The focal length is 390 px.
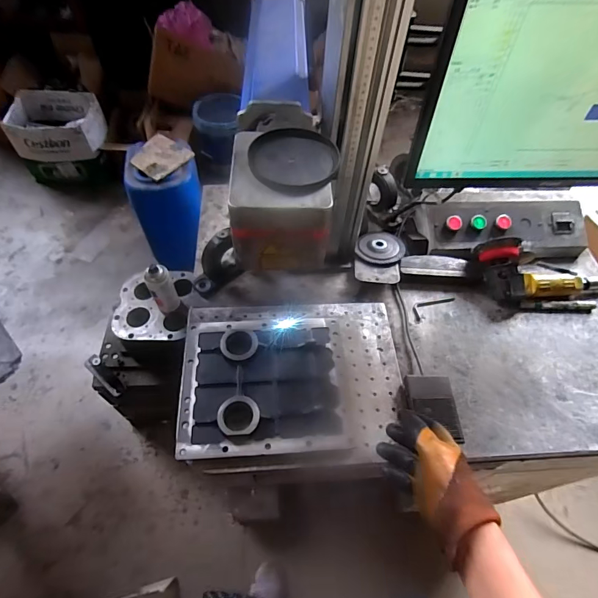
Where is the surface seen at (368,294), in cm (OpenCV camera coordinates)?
(12.6, -0.8, 71.5)

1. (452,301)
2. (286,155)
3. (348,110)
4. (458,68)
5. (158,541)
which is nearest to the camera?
(286,155)

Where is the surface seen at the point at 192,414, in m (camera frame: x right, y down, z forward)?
(-0.151, 0.164, 0.558)

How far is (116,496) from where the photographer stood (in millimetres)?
1196

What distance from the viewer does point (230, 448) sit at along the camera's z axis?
0.535 meters

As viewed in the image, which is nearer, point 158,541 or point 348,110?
point 348,110

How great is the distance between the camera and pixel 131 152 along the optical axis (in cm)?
142.3

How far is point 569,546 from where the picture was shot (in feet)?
3.735

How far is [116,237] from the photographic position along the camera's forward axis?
1803 millimetres

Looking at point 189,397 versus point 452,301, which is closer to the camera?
point 189,397

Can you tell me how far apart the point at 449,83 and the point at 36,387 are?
152.4 cm

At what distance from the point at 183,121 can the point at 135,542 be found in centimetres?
190.0

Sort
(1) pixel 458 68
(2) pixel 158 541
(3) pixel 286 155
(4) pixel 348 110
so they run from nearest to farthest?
(3) pixel 286 155 → (1) pixel 458 68 → (4) pixel 348 110 → (2) pixel 158 541

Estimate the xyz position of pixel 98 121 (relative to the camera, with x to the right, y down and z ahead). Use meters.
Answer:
(-0.970, -0.858, 1.908)

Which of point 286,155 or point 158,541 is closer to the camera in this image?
point 286,155

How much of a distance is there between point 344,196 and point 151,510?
1103 mm

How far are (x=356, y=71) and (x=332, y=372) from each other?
0.397 m

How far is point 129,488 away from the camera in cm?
121.1

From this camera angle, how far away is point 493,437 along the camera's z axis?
0.584m

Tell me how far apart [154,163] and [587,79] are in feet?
4.103

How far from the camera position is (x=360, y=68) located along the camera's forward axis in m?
0.465

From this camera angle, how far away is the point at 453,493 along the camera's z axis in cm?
38.4

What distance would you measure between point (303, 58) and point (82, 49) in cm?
209.7
